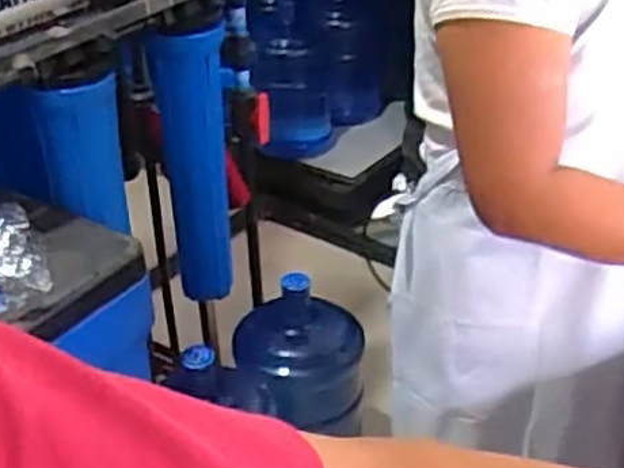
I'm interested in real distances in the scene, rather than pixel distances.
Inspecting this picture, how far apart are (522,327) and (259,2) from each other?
6.071ft

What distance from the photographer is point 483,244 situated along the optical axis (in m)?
0.925

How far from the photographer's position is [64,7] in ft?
3.918

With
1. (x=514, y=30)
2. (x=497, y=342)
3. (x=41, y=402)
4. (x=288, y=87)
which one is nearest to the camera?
(x=41, y=402)

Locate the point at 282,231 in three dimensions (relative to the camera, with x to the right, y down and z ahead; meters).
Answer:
(-0.083, -0.006, 2.467)

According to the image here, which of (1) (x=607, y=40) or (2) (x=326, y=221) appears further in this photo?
(2) (x=326, y=221)

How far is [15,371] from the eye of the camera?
0.797 feet

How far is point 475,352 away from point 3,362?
800 millimetres

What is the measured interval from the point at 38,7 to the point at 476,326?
2.341 feet

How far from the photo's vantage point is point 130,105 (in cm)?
154.8

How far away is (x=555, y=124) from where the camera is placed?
0.798 m

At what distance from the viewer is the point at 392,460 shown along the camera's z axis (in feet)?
1.095

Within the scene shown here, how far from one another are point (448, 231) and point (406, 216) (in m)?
0.064

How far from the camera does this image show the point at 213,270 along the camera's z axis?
180.4 cm

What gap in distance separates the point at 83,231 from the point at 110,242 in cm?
4.2

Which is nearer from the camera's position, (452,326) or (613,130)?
(613,130)

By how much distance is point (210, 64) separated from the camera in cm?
138.4

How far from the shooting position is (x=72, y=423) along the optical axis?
0.807 ft

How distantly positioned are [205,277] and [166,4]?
0.708m

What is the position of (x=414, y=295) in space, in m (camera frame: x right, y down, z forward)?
(0.119, 0.072, 1.028)

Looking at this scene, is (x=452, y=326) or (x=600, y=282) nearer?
(x=600, y=282)

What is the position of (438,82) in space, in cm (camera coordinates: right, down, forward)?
(12.9, -15.4, 91.6)

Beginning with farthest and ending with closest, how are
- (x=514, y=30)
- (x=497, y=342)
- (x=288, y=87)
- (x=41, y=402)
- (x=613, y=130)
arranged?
1. (x=288, y=87)
2. (x=497, y=342)
3. (x=613, y=130)
4. (x=514, y=30)
5. (x=41, y=402)
